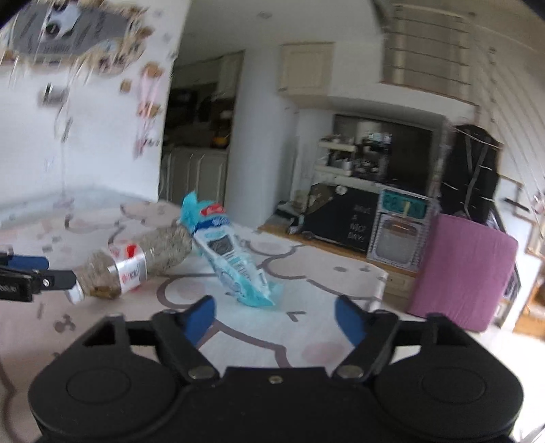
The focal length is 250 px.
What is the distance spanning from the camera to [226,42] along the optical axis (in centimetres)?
178.8

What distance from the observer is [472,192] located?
53.57 inches

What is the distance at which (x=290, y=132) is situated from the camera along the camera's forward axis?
232.1 centimetres

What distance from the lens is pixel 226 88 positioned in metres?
2.178

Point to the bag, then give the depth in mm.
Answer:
[235,266], 309 mm

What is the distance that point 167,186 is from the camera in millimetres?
2780

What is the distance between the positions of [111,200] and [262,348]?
30.64 inches

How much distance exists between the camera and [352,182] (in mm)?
1925

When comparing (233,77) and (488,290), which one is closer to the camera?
(488,290)

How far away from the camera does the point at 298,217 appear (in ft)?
7.715

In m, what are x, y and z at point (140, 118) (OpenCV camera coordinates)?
(-0.711, -0.609, 1.058)

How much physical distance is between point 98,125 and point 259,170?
59.01 inches

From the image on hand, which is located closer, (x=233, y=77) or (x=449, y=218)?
(x=449, y=218)

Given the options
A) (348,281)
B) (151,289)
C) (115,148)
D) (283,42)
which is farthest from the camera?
(283,42)

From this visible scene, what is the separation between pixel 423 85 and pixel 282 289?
6.215 ft

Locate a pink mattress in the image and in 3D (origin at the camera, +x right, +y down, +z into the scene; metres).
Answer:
(460, 269), at (1.226, 0.223, 1.383)

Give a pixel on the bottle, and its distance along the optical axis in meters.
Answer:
(136, 262), 0.299 meters

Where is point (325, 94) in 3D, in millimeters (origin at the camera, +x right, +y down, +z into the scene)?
(365, -1110, 1739)

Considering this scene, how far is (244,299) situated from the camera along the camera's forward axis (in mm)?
306

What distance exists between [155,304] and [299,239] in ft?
6.306
